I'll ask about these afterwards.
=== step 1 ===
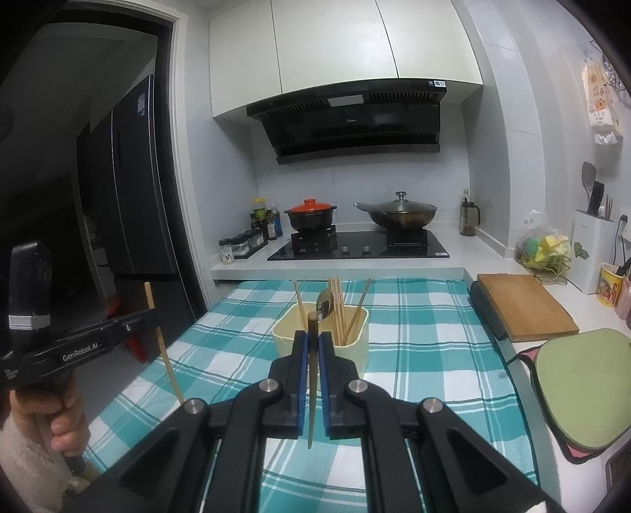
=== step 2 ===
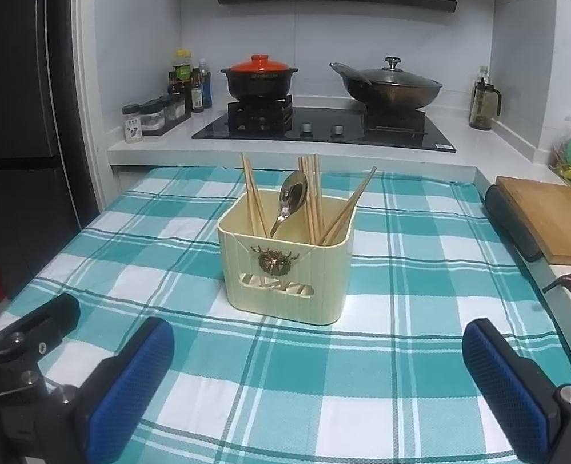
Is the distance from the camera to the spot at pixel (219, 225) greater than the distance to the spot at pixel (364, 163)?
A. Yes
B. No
B
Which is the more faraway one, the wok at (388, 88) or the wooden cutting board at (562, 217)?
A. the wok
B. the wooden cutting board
A
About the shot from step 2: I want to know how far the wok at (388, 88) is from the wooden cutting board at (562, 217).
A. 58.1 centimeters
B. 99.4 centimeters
A
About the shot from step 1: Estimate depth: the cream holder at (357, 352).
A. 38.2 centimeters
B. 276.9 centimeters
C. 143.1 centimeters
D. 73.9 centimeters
A
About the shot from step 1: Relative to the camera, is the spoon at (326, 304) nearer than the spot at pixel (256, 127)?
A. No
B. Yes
B
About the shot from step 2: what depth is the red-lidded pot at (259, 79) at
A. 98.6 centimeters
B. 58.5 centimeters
A
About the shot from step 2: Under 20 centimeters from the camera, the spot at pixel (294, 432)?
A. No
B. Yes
A
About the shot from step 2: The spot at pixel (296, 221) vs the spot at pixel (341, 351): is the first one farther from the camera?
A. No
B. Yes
B
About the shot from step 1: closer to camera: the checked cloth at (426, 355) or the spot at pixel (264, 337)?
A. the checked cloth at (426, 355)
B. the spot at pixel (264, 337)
A
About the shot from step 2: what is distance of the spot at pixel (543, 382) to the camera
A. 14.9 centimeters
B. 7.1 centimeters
B
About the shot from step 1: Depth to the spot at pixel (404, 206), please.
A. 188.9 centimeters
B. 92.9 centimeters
B
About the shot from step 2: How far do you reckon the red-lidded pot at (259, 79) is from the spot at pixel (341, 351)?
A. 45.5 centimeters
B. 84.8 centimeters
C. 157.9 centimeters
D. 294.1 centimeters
B
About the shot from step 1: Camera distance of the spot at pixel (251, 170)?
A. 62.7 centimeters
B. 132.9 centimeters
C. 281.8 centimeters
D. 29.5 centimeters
B
